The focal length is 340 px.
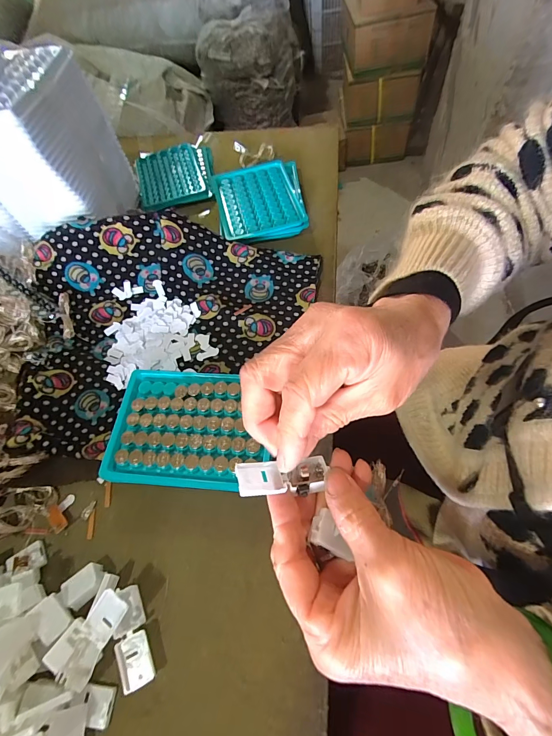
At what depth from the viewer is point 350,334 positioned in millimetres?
159

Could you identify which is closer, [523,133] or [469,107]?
[523,133]

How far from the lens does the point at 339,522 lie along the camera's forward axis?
17.9 centimetres

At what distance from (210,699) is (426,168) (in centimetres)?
187.3

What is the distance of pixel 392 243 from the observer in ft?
3.517

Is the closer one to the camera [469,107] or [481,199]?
[481,199]

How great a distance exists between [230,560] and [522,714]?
0.172 m

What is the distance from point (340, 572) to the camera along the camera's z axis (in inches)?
7.36

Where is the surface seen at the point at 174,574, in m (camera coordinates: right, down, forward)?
(-0.074, 0.150, 0.246)

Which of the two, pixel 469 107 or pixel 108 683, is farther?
pixel 469 107

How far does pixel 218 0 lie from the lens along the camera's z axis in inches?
51.18

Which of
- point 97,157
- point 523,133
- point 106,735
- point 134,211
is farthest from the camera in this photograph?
point 134,211

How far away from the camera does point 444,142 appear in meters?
1.261

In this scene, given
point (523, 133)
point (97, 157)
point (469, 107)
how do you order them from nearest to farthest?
1. point (523, 133)
2. point (97, 157)
3. point (469, 107)

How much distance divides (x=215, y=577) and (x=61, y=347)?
264 mm

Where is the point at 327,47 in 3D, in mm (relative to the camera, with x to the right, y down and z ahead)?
(307, -1909, 2018)

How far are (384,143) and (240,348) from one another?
1.667 meters

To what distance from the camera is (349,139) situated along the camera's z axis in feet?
5.111

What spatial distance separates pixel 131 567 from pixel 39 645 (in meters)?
0.063

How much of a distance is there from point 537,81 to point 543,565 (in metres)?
1.206

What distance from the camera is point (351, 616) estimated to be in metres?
0.152

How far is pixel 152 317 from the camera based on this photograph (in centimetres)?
34.9

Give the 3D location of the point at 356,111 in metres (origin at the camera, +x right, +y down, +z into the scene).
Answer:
(0.350, -1.113, 1.471)
